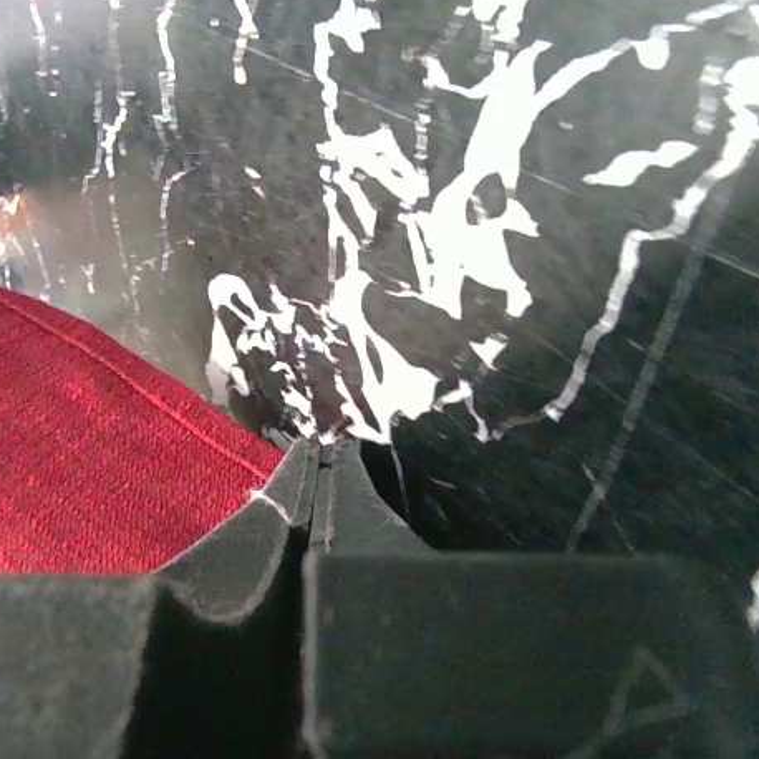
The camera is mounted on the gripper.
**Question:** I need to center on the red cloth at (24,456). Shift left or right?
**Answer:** left

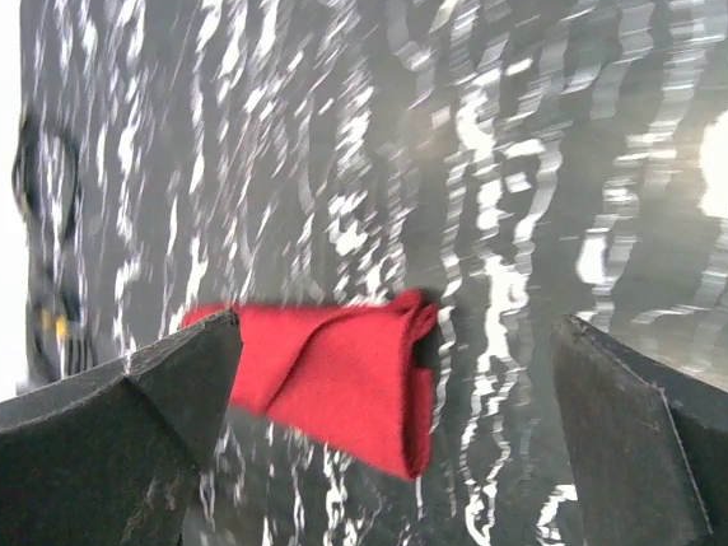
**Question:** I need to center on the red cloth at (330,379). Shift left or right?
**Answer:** left

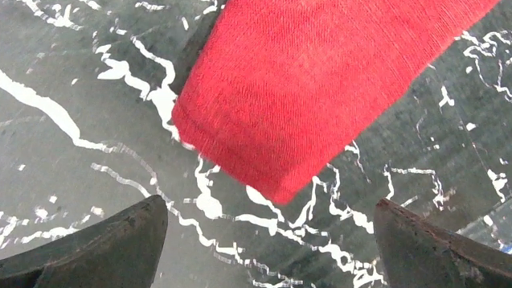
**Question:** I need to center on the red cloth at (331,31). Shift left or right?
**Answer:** right

